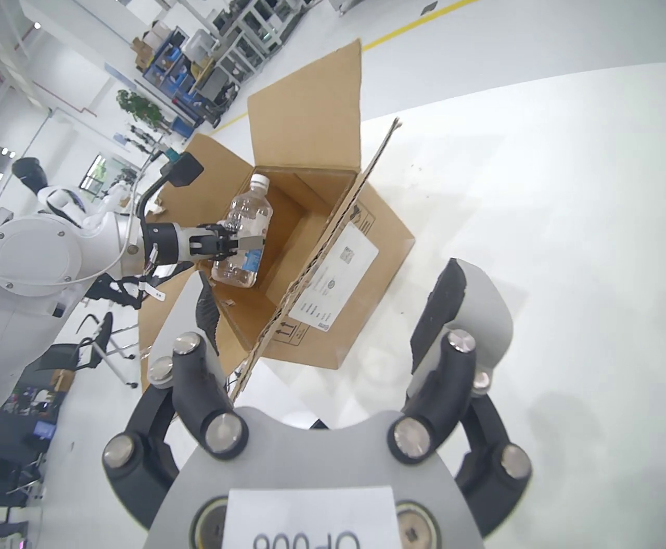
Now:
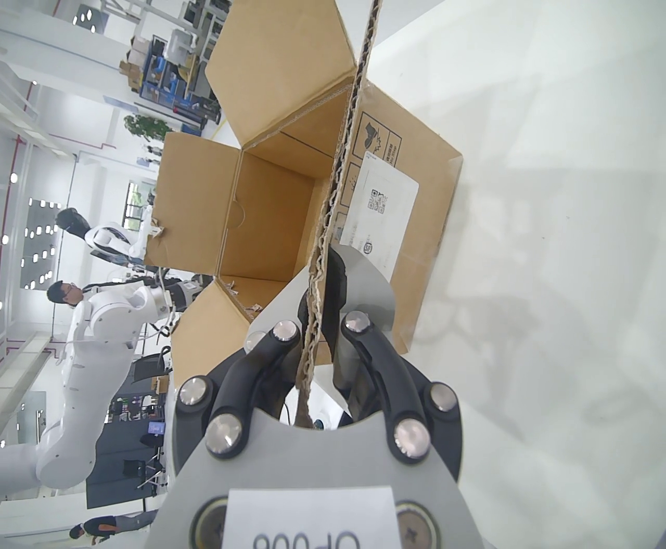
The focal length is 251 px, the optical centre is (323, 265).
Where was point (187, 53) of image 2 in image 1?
[204, 54]
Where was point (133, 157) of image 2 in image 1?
[111, 131]
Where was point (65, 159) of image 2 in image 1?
[37, 110]
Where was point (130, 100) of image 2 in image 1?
[131, 76]
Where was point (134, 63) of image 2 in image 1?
[148, 44]
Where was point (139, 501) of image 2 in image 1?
[4, 509]
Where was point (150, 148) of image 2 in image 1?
[133, 128]
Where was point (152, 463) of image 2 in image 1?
[29, 469]
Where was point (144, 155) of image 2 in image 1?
[124, 132]
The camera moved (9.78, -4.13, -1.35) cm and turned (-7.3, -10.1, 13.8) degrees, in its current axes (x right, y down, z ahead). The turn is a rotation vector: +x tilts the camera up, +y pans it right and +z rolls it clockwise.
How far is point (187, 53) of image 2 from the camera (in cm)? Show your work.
In image 1: (204, 54)
Lens distortion: too large to triangulate
Estimated depth ~ 401.7 cm
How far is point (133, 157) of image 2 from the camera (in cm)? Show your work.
In image 1: (111, 131)
Lens distortion: too large to triangulate
Estimated depth ~ 515.6 cm
